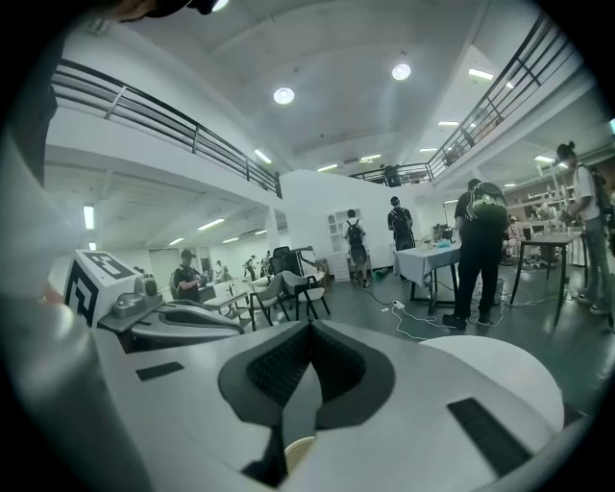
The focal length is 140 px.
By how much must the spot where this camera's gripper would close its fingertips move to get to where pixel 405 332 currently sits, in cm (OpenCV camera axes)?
(105.2, 90.1, 119.6)

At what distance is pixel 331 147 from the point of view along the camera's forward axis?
637.8 centimetres

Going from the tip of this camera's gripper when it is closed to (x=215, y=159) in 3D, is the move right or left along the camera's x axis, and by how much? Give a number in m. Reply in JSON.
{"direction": "left", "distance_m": 2.029}

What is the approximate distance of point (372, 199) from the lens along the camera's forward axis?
421.7 centimetres

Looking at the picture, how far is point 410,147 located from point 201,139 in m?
9.50

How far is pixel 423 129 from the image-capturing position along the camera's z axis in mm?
4690

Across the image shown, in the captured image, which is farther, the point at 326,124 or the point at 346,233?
the point at 326,124

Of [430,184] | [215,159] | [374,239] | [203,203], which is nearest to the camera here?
[215,159]

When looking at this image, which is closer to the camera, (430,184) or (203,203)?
(203,203)

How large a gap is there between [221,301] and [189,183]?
2077 mm

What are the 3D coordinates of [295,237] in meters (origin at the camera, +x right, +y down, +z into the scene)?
(-0.500, -0.270, 4.786)

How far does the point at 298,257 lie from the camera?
3.35 metres

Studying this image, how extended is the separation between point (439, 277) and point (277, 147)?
7.22 meters

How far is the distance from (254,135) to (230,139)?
1573 millimetres

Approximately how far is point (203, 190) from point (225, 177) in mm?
515

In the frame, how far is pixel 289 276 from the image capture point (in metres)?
2.06

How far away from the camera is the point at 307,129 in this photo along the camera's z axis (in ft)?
16.29

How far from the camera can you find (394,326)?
1477mm

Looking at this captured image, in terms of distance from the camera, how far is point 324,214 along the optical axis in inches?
178.15

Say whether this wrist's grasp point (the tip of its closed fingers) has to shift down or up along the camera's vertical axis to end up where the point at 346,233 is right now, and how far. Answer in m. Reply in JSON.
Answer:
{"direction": "up", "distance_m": 0.353}

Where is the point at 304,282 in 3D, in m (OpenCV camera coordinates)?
(-0.099, 0.558, 2.202)

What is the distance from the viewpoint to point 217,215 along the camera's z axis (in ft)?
13.71

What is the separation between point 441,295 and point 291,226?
170.71 inches

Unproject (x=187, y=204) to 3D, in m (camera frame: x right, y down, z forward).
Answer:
(-3.154, -1.076, 3.006)

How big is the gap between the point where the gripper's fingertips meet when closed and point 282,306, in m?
2.38

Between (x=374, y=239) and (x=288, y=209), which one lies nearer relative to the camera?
(x=374, y=239)

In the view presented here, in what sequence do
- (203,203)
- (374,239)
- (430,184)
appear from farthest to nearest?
(430,184) → (374,239) → (203,203)
